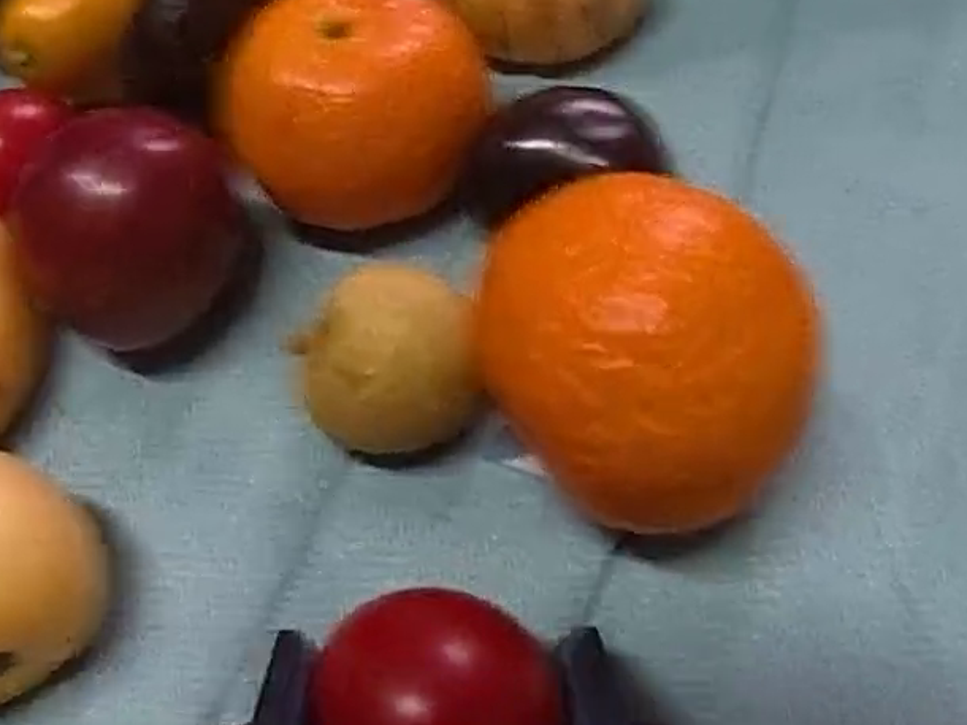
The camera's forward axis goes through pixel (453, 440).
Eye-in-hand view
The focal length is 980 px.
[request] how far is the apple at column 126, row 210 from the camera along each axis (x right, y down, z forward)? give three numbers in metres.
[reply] (-0.048, -0.031, 0.140)
